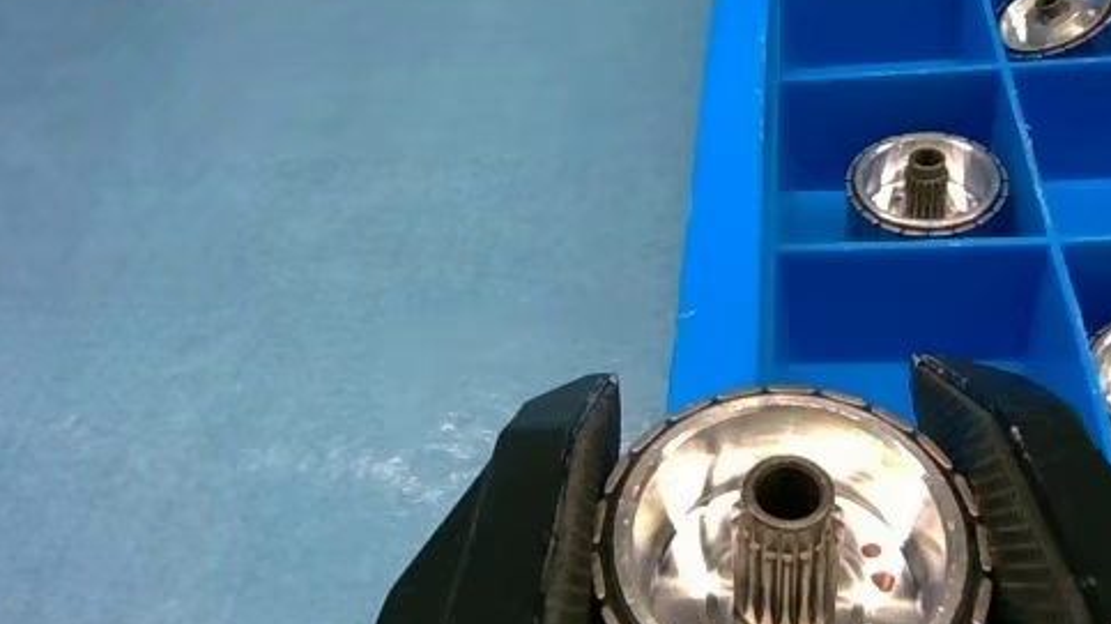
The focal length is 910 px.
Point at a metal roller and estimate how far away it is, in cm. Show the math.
Pixel: (794, 558)
Edges: (599, 603), (987, 603)
Size in pixels = 987 − 599 = 388 px
Real size ≈ 3.3 cm
Distance from the camera = focal length × real size / size in pixels = 910 × 3.3 / 388 = 7.7 cm
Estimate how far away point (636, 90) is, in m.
0.290
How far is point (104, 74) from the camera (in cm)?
35.0
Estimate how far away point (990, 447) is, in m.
0.082
